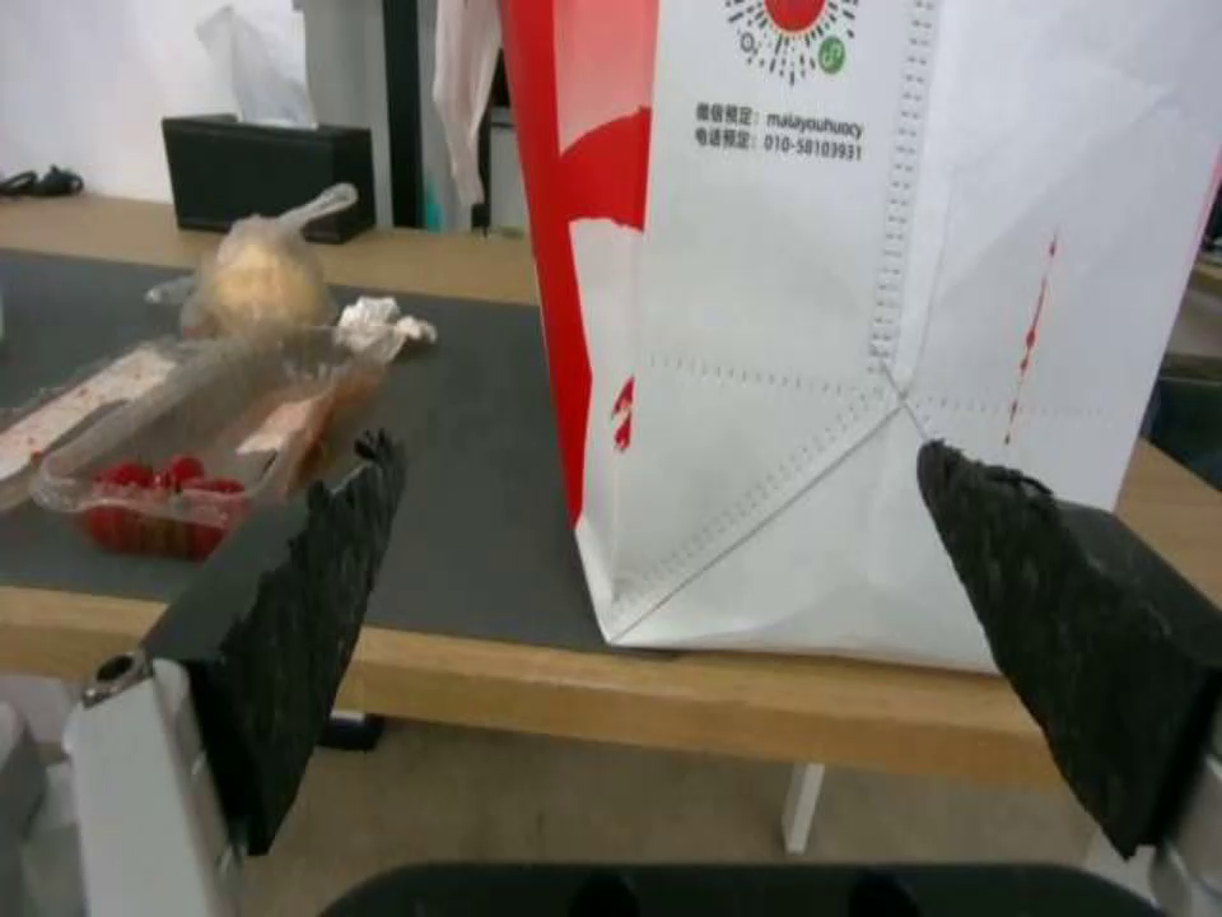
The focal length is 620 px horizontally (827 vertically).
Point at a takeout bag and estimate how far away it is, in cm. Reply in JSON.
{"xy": [866, 331], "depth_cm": 22.2}
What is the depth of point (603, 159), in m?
0.228
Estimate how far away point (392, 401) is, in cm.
42.8
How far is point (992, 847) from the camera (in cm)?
117.3
